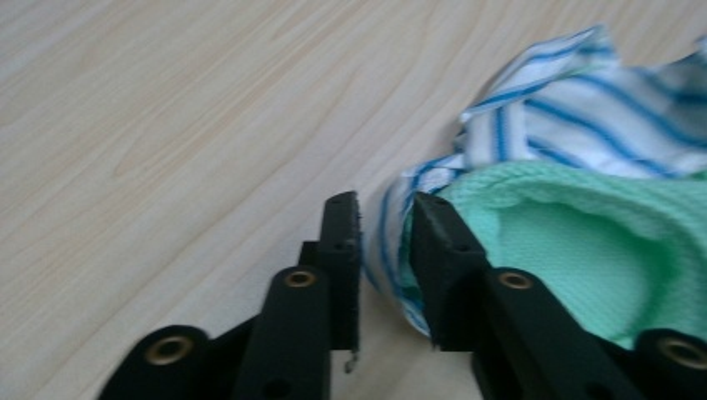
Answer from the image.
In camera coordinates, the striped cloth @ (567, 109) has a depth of 14.2 cm.
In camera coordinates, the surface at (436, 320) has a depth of 7.8 cm.
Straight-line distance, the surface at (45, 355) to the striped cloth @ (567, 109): 21.6 cm.
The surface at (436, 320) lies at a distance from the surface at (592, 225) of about 6.8 cm.
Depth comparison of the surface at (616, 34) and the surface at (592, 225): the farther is the surface at (616, 34).
